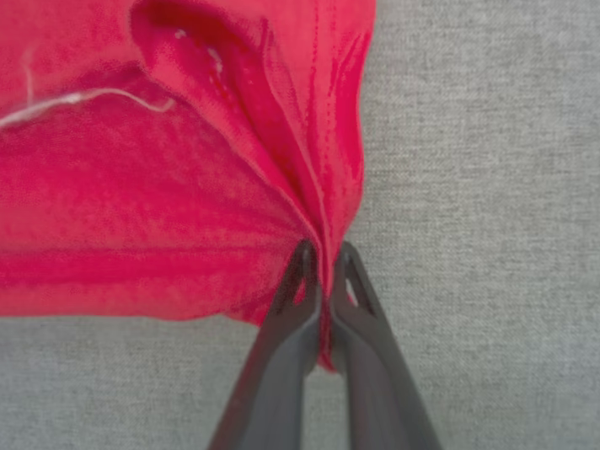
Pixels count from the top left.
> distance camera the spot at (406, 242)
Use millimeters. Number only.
123
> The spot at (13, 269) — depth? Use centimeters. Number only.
13
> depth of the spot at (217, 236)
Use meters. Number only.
0.12
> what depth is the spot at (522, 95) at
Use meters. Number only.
0.12
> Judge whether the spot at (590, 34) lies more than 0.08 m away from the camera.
yes
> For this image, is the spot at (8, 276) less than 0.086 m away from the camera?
no
